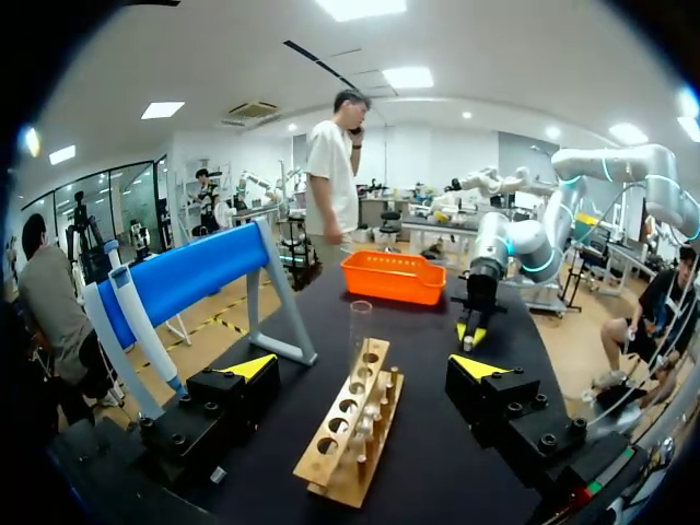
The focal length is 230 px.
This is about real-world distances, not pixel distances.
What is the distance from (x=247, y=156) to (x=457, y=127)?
16.143 feet

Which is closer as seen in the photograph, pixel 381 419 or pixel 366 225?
pixel 381 419

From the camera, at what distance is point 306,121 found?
4.25 m

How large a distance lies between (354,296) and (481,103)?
12.786ft

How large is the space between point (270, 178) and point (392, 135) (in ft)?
10.65

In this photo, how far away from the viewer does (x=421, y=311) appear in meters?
0.59

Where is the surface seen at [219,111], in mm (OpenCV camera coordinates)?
(-2395, -2754, 2650)

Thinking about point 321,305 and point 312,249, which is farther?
point 312,249

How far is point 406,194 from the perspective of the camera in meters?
4.42

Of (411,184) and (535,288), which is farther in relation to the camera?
(411,184)

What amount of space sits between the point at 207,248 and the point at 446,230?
1.71m

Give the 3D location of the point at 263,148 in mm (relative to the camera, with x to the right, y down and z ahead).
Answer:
(-2476, -3178, 4890)

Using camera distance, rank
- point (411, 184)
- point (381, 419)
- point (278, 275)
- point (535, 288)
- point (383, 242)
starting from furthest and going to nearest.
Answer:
point (411, 184), point (383, 242), point (535, 288), point (278, 275), point (381, 419)

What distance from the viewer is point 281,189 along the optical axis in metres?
3.07

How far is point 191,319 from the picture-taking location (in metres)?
1.77

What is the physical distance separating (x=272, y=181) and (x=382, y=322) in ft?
19.75

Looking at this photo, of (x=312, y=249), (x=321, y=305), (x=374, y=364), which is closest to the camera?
(x=374, y=364)

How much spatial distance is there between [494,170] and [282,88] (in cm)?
309.9

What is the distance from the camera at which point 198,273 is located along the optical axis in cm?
23.5

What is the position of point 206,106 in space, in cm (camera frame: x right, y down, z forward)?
(-241.9, -261.4, 229.7)

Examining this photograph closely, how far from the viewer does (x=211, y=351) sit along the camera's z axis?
141.5cm

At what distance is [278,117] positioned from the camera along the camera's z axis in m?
3.67

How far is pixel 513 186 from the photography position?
4.532 ft
